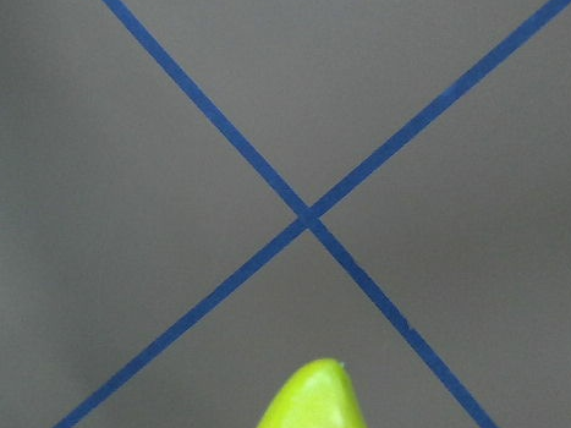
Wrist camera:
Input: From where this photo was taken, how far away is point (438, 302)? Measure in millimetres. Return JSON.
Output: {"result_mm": 393}
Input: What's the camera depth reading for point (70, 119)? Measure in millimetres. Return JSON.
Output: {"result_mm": 416}
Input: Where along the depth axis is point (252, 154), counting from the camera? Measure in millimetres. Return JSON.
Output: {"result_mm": 399}
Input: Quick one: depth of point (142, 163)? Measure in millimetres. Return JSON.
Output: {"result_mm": 412}
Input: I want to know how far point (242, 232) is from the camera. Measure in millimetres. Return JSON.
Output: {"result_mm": 407}
